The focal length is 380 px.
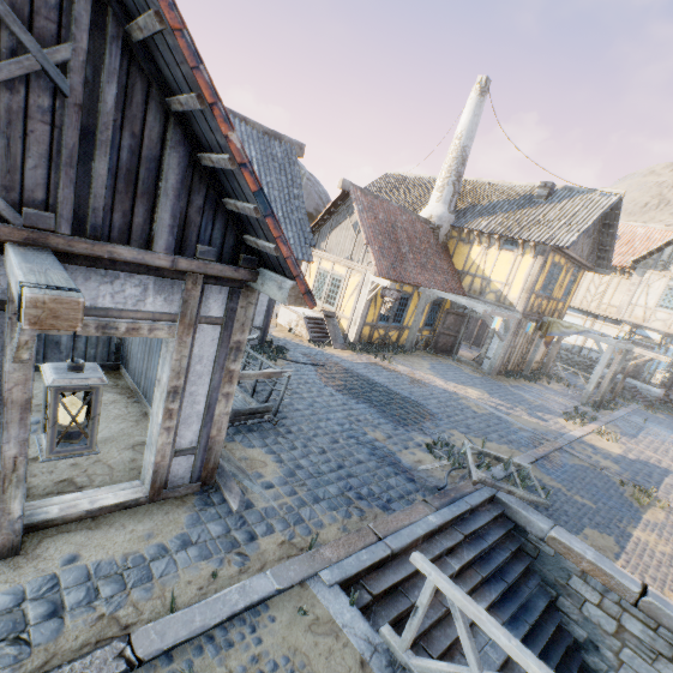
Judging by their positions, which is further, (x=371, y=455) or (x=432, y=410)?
(x=432, y=410)

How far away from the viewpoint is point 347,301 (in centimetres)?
1507

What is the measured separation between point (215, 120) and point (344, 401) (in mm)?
7558

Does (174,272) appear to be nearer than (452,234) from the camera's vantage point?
Yes

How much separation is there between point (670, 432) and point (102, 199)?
71.1ft

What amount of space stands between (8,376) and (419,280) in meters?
14.1

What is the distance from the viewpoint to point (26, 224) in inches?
112

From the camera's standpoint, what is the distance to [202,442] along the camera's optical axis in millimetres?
4897

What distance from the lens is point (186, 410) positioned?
463 cm

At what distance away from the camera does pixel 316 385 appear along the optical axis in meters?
10.1

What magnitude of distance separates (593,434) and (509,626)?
9.46 metres

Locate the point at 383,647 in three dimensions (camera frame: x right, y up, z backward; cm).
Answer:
(47, -315, -375)

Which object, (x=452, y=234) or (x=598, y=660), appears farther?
(x=452, y=234)

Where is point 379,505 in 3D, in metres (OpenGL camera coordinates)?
(0.68, -2.68, -5.96)

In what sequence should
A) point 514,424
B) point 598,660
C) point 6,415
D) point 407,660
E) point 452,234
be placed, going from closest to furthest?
point 6,415
point 407,660
point 598,660
point 514,424
point 452,234

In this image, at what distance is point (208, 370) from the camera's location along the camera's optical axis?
15.2 ft

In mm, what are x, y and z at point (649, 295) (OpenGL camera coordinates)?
(17616, 2255, -21955)

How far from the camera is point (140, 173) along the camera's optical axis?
3248mm

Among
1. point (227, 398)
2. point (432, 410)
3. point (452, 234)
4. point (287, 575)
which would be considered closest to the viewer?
point (287, 575)

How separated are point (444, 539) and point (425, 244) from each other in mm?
14195

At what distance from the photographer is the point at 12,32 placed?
2.52 meters

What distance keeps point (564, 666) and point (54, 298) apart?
8.51m

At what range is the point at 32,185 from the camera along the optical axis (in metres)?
2.83
